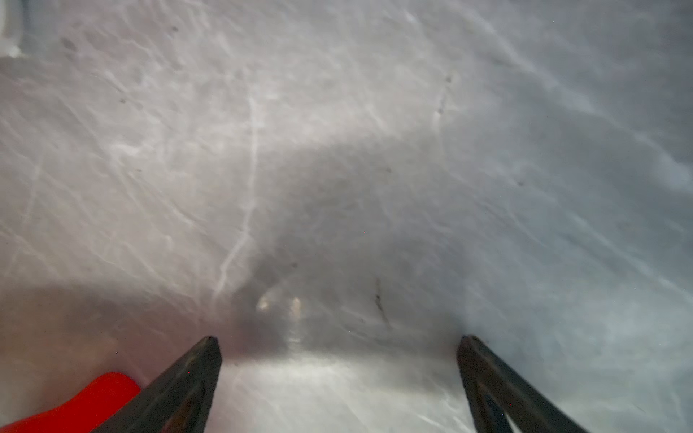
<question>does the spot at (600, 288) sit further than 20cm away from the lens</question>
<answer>no</answer>
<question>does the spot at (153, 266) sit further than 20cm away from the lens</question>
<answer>no</answer>
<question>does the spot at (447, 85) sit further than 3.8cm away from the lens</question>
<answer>yes</answer>
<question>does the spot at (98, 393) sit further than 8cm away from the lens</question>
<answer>yes</answer>
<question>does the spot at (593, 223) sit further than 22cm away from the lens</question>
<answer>no</answer>
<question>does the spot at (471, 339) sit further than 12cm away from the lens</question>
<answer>no</answer>
